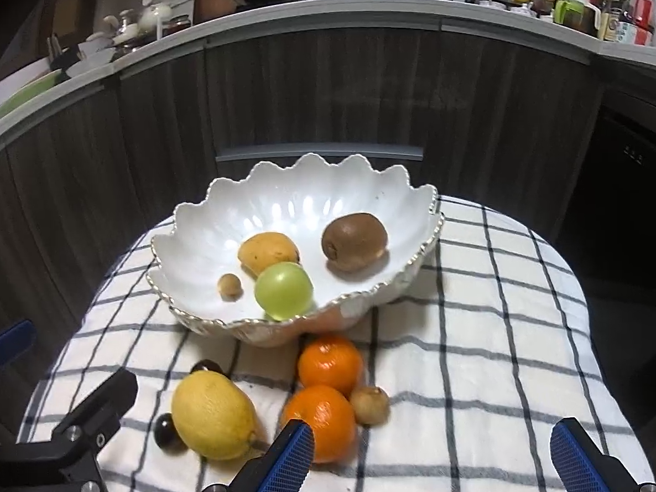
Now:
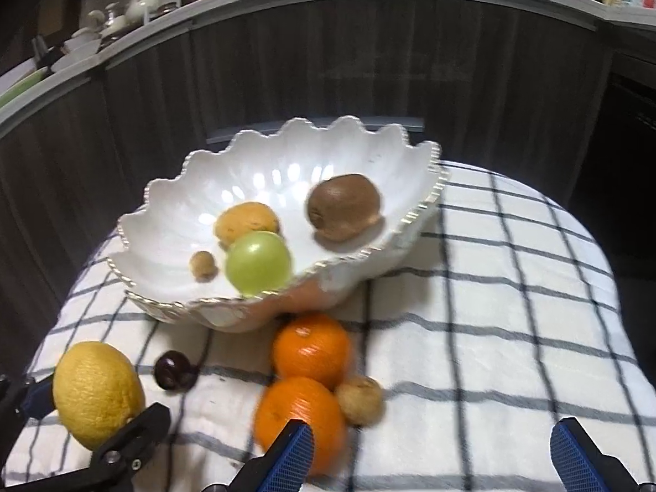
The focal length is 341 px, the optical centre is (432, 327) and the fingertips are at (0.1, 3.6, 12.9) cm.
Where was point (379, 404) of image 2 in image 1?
[385, 408]
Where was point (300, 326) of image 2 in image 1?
[322, 344]
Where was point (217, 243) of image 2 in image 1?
[240, 266]
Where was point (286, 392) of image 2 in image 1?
[310, 397]
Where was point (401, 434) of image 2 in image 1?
[402, 432]
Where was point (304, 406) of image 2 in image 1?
[324, 409]
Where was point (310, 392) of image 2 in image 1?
[329, 398]
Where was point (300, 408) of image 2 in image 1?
[321, 410]
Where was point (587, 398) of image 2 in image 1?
[556, 408]
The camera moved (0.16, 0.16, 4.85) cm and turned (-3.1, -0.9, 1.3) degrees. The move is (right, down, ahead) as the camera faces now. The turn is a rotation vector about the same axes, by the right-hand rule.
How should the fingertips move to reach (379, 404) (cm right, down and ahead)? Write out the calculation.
Match in image 1: (385, 408)
Lens distortion: small
With the camera's turn undone = (385, 408) rotated by (3.1, 0.9, -1.3) degrees = (393, 390)
Disparity in x = 393 - 379 = 14 px
Pixels from centre = 393 - 432 = -39 px
Depth = (focal length * move right - pixels from centre * move ahead) / disparity = (341 * 0.16 - (-39) * 4.85) / 14 = (54.56 - (-189.15)) / 14 = 243.71 / 14 = 17.4 cm
Right of the camera = (x - centre x) * depth / focal length = (379 - 432) * 17.4 / 341 = -2.7 cm
Down from the camera = (y - centre y) * depth / focal length = (404 - 327) * 17.4 / 341 = 3.9 cm
Offset = (right, down, depth) - fingertips = (-2.7, 3.9, 17.4) - (0.1, 3.6, 12.9) = (-2.8, 0.3, 4.5) cm
Between the fingers? no
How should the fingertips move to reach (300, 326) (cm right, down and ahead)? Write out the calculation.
Match in image 1: (322, 344)
Lens distortion: too large to triangulate
Estimated depth: about 18.0 cm
Right of the camera: about -7.3 cm
Down from the camera: about -0.1 cm
Offset = (right, down, depth) - fingertips = (-7.3, -0.1, 18.0) - (0.1, 3.6, 12.9) = (-7.4, -3.7, 5.1) cm
Between the fingers? no
